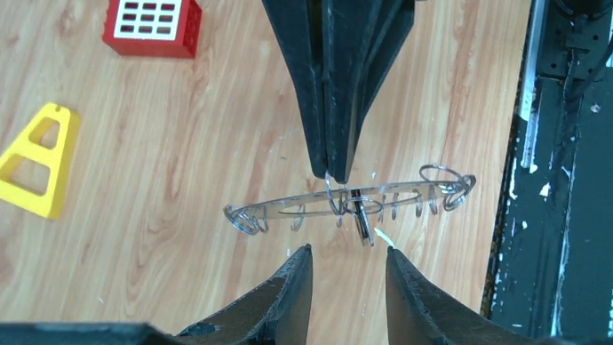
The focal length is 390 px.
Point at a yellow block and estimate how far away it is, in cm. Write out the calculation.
Pixel: (43, 204)
Edges: (16, 205), (59, 105)
Span in the image = sqrt((59 - 16)^2 + (205 - 105)^2) = 109 px
True span: about 12.4 cm
Distance from the camera = focal length * true span / span in the image = 390 * 12.4 / 109 = 44.4 cm
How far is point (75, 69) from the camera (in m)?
0.466
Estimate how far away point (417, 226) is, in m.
0.416
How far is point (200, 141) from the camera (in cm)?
44.4
